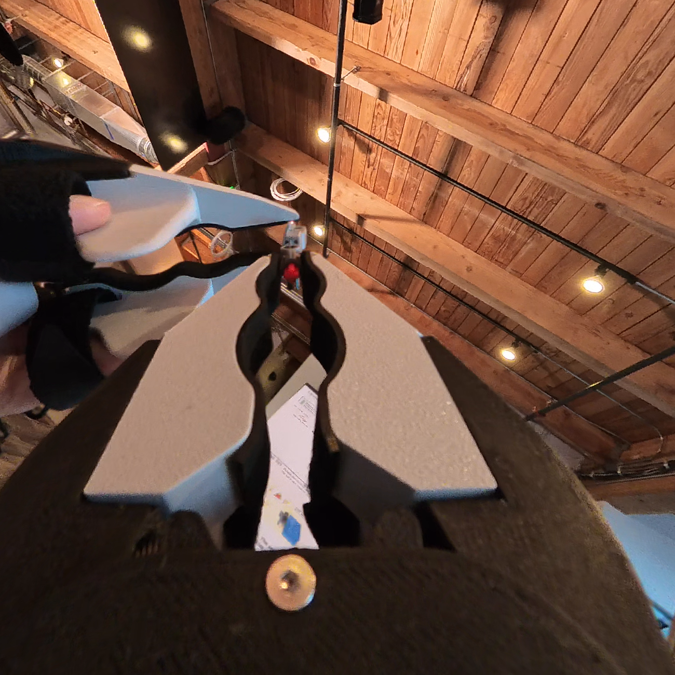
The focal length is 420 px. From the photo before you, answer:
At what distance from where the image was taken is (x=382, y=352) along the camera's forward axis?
94 mm

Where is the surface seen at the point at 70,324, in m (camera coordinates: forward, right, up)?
(0.133, -0.091, 0.005)

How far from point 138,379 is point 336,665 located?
0.191 feet

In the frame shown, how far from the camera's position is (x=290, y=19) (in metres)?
2.725

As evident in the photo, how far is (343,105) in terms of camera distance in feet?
10.338

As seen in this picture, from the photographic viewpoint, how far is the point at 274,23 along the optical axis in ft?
8.846

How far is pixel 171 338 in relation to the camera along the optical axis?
0.092 m

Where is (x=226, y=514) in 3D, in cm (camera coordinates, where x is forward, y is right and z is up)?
(7.7, -2.1, -3.1)

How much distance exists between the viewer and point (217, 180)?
13.673ft

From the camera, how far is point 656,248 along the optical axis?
2.649 metres

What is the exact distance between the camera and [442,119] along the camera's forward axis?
2.432 m

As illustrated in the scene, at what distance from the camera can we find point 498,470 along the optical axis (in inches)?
2.87

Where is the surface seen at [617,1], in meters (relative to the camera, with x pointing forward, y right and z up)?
(1.819, 1.216, 1.497)
